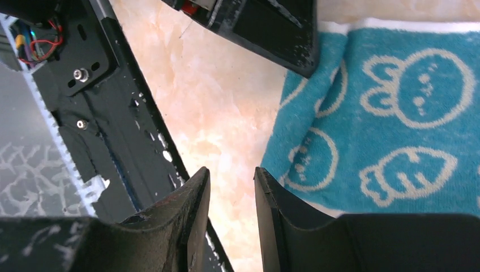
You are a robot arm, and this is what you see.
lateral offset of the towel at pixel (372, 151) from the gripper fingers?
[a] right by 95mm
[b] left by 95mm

a

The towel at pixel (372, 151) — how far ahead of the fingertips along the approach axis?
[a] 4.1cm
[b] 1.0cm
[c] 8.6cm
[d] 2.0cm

d

